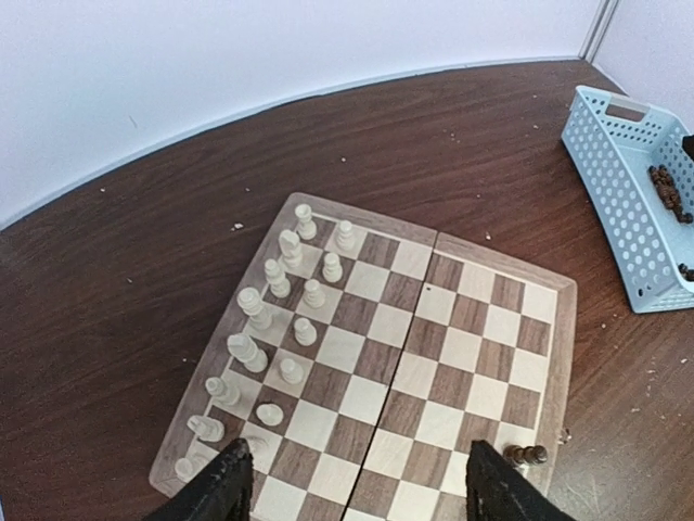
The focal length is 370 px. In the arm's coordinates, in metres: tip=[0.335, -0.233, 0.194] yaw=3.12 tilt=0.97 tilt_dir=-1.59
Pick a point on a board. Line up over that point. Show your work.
Board: at (445, 346)
Where the gripper would land: (359, 465)
Error right in the picture ≈ 0.065 m
Error up in the picture ≈ 0.087 m
Picture right, in the arm's axes = (cos(yaw), sin(yaw)) = (cos(3.12), sin(3.12)) = (-1.000, 0.022)
Picture up, in the arm's axes = (-sin(yaw), cos(yaw)) = (-0.022, -1.000)
Move = error right × picture right + error up × picture up = 0.065 × (-1.000, 0.022) + 0.087 × (-0.022, -1.000) = (-0.067, -0.086) m
Target = tip + move = (0.335, -0.233) + (-0.067, -0.086) = (0.268, -0.319) m
Length of the move = √((-0.067)² + (-0.086)²) = 0.109 m
Lined up before the move (within 0.02 m)? 0.109 ≥ 0.02, so no
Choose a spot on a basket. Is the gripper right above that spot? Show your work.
Basket: at (613, 149)
Where the gripper would land: (359, 465)
Error right in the picture ≈ 0.277 m
Error up in the picture ≈ 0.275 m
Picture right, in the arm's axes = (cos(yaw), sin(yaw)) = (cos(3.12), sin(3.12)) = (-1.000, 0.022)
Picture up, in the arm's axes = (-sin(yaw), cos(yaw)) = (-0.022, -1.000)
Move = error right × picture right + error up × picture up = 0.277 × (-1.000, 0.022) + 0.275 × (-0.022, -1.000) = (-0.283, -0.269) m
Target = tip + move = (0.335, -0.233) + (-0.283, -0.269) = (0.052, -0.502) m
Length of the move = √((-0.283)² + (-0.269)²) = 0.390 m
Lined up (within 0.02 m)? 0.390 ≥ 0.02, so no
